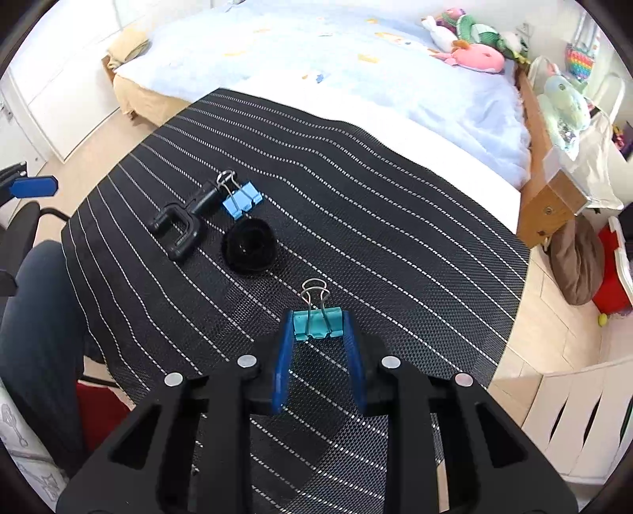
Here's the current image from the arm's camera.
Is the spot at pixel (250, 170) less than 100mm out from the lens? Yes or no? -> No.
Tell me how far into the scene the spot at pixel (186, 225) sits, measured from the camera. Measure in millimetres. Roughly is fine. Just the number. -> 160
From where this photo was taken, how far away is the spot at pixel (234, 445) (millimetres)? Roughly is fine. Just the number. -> 45
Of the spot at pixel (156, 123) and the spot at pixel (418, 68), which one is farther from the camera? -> spot at pixel (156, 123)
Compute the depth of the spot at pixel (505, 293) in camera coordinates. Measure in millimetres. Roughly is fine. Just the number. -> 148
